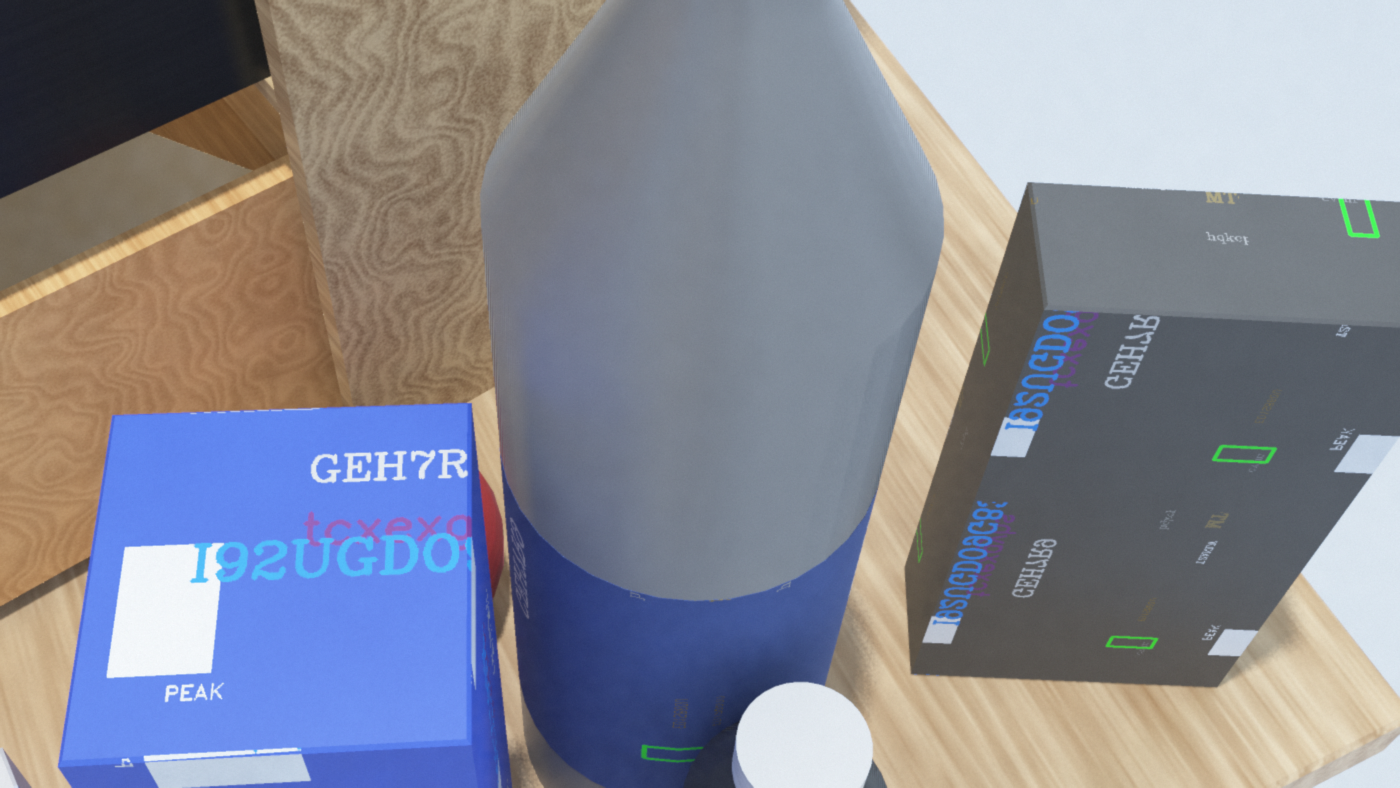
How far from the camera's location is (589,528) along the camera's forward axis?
33.2 cm

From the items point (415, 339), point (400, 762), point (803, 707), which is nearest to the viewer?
point (400, 762)

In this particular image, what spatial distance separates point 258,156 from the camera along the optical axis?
0.604m

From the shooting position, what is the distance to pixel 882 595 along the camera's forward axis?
1.720 ft

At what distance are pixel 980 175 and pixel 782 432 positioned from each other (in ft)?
1.191

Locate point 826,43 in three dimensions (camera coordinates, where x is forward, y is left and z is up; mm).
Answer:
(263, -20, 57)

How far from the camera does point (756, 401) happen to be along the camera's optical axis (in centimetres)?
28.6

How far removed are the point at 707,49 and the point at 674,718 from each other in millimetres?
192

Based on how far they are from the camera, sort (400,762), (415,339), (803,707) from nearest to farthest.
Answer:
1. (400,762)
2. (803,707)
3. (415,339)

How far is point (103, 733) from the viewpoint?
0.895 ft

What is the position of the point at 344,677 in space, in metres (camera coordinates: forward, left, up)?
(0.281, 0.062, -0.049)

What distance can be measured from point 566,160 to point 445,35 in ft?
0.546

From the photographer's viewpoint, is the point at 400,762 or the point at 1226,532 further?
the point at 1226,532

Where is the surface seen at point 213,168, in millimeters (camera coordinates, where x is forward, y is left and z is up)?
(569, 171, 79)

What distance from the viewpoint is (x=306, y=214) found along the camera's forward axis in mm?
448

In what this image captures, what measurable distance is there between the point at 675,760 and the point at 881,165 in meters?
0.193

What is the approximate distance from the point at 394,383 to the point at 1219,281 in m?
0.268

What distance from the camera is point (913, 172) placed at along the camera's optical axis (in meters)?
0.293

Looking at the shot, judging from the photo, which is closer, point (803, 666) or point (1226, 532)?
point (803, 666)

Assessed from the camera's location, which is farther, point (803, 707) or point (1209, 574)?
point (1209, 574)

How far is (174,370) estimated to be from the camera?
1.552 feet

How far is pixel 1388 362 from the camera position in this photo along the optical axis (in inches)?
14.61

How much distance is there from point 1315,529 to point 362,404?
288mm
